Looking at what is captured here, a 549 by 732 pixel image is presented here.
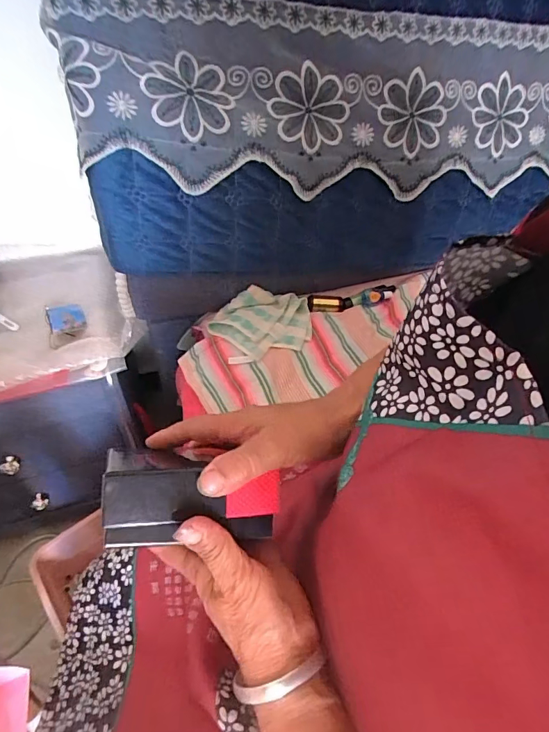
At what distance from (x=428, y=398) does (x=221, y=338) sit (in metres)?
0.48

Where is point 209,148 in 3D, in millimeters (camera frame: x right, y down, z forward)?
(-85, -286, 548)

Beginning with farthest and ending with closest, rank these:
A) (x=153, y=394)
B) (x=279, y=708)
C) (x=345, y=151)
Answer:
(x=153, y=394), (x=345, y=151), (x=279, y=708)

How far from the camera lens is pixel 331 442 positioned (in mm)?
278

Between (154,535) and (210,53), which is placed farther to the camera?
(210,53)

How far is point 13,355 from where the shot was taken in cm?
68.3

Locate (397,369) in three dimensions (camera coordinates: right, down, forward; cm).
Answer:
(7.1, 0.2, 24.2)

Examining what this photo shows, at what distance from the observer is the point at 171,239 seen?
0.59 metres

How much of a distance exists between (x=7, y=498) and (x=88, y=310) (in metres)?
0.40

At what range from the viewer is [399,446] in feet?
0.69

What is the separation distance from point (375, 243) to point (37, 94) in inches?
21.22

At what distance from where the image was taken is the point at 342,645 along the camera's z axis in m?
0.20

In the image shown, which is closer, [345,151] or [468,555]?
[468,555]

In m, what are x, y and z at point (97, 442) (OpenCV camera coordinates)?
(-0.332, 0.144, 0.785)

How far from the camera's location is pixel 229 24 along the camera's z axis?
511 millimetres

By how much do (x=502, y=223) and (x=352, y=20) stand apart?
0.41 metres

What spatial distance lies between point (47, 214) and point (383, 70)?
0.65 metres

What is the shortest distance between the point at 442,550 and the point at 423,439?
0.06m

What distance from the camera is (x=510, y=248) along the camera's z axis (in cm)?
21.9

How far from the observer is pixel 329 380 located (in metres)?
0.63

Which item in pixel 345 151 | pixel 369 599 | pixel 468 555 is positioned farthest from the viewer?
pixel 345 151

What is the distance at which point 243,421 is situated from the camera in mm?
291

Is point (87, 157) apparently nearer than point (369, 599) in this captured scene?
No
